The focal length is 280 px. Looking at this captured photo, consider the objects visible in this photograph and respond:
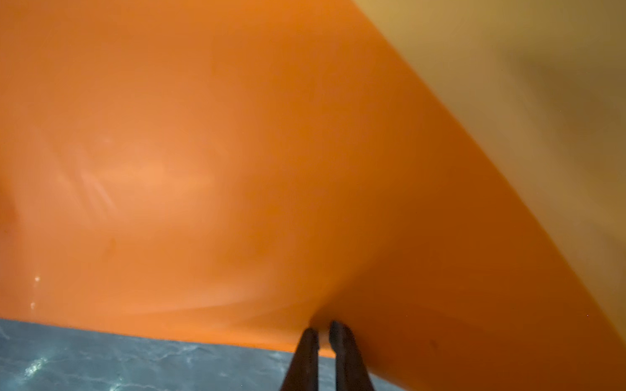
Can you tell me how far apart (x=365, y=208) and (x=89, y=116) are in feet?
0.24

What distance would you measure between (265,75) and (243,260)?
51 millimetres

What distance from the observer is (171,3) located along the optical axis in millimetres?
60

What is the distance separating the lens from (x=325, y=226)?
78 millimetres

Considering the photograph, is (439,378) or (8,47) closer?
(8,47)

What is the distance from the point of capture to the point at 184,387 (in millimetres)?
131

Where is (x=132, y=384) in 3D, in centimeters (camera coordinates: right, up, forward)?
(-8.3, -8.2, 13.8)

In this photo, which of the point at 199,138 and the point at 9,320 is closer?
the point at 199,138

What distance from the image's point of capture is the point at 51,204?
0.282ft

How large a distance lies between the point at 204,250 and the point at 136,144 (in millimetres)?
34

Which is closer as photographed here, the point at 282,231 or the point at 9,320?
the point at 282,231

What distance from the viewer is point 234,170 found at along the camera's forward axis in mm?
75

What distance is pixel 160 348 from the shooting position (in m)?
0.12

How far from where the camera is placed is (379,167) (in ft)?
0.23

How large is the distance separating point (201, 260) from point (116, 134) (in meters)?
0.04

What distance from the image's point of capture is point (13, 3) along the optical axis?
0.07 metres

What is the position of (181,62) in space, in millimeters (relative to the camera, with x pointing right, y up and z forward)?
(-30, 29, 65)

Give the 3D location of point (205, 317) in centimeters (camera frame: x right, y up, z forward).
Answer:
(-3.7, -4.0, 10.2)

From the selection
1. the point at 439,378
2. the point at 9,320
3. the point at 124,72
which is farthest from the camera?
the point at 9,320

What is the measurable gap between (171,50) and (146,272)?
6.7 centimetres

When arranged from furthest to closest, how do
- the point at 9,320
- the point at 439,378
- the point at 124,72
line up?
the point at 9,320 > the point at 439,378 > the point at 124,72

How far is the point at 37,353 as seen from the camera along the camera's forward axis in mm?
144

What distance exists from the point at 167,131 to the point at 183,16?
0.03 metres
